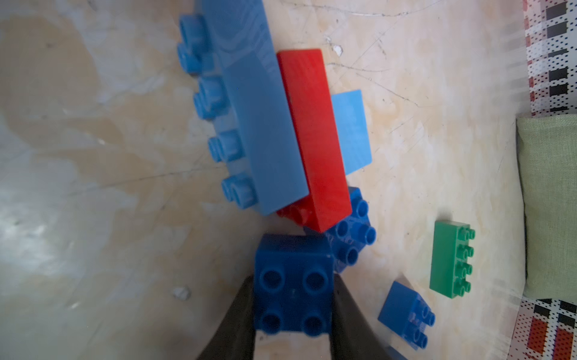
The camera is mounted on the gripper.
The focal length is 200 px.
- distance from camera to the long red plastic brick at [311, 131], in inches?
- 3.0 inches.
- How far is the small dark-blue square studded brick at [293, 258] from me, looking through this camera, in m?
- 0.079 meters.
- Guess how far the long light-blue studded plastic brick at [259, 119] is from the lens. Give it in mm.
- 65 millimeters.
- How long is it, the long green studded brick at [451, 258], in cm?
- 6.6 centimeters.
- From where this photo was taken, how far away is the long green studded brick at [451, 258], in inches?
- 7.4 inches.
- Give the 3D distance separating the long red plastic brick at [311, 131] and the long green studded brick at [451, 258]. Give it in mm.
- 199 millimeters.
